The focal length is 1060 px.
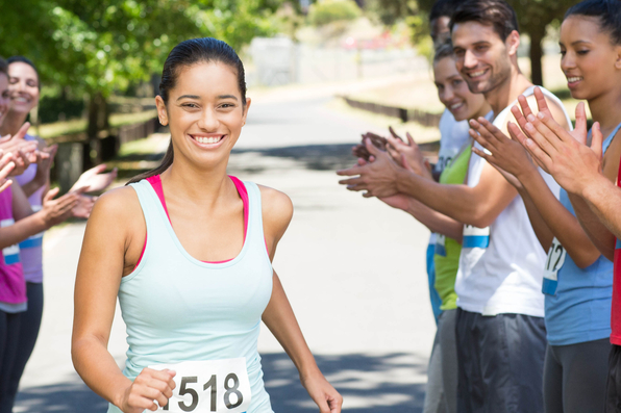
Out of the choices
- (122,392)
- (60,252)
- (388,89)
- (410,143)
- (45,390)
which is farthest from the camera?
(388,89)

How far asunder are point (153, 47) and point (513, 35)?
16.5 m

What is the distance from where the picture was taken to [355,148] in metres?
4.82

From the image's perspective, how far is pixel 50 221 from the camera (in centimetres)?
480

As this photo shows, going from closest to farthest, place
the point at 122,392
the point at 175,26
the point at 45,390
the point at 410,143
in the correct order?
the point at 122,392
the point at 410,143
the point at 45,390
the point at 175,26

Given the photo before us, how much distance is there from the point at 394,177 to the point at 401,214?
44.1ft

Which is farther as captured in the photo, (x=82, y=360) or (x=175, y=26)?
(x=175, y=26)

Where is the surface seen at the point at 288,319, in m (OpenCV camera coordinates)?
(-0.07, 0.35, 3.28)

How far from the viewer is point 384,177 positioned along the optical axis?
14.1 ft

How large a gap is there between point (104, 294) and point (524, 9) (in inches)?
1164

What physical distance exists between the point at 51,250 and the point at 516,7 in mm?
19671

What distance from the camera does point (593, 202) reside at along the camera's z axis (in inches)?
109

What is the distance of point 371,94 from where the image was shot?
7118cm

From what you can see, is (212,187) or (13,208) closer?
(212,187)

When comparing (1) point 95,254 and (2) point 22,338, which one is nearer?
(1) point 95,254

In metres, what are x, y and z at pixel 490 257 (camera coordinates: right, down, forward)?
(0.73, 0.21, 4.36)

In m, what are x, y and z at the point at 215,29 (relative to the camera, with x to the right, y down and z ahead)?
(-2.04, -3.78, 22.61)

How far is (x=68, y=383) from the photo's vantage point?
7.76 m

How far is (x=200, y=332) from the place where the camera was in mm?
2883

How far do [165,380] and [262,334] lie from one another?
670cm

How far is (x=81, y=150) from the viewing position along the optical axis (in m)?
20.5

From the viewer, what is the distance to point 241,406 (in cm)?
289

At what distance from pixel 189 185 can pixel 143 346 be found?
492mm
